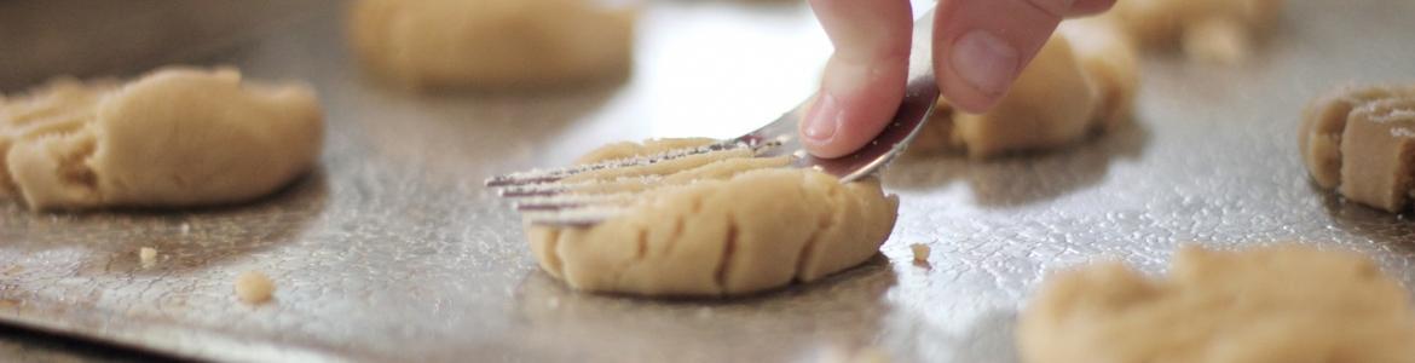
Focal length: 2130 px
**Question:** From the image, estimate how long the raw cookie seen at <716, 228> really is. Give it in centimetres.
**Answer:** 5.1 cm

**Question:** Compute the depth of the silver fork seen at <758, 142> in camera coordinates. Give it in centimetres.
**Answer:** 33.0 cm

